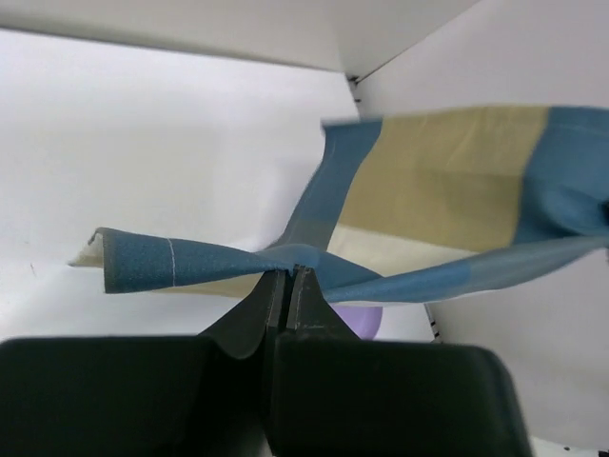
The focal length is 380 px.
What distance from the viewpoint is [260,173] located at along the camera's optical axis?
68.1 cm

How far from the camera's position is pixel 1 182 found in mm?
433

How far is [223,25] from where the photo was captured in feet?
2.039

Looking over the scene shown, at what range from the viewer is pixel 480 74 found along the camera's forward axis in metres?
0.787

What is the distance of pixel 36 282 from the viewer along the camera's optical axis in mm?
432

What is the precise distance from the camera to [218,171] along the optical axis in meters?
0.625

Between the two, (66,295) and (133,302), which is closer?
(66,295)

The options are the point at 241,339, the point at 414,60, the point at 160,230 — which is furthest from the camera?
the point at 414,60

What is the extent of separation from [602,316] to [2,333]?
0.953 metres

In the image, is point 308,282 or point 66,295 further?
point 66,295

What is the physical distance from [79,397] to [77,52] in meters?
0.637

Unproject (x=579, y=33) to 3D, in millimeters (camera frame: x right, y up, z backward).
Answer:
(489, 352, -657)

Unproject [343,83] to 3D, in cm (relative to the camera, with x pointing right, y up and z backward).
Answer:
(9.5, 36.7, -91.9)

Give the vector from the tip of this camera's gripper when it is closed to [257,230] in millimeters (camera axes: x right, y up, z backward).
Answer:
(-75, 19, -500)

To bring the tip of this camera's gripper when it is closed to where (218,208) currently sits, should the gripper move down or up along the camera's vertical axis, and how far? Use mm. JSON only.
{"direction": "up", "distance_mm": 56}

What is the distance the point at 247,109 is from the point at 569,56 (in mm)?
597

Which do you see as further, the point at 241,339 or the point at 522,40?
the point at 522,40

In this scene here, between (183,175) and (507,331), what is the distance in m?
0.768

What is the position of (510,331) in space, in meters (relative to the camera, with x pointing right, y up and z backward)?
(0.465, -0.225, -0.837)

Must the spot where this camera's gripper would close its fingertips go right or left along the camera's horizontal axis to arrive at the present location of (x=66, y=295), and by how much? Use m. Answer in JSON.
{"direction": "left", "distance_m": 0.282}

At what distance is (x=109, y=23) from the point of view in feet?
1.769

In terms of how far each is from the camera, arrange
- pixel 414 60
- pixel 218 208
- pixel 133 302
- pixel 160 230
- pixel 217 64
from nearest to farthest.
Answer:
pixel 133 302 < pixel 160 230 < pixel 218 208 < pixel 217 64 < pixel 414 60

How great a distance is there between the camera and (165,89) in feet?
1.965

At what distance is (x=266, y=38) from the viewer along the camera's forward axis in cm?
69.5

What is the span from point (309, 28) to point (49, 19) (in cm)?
42.1

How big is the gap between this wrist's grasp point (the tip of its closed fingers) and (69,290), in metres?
0.416

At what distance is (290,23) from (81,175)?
443mm
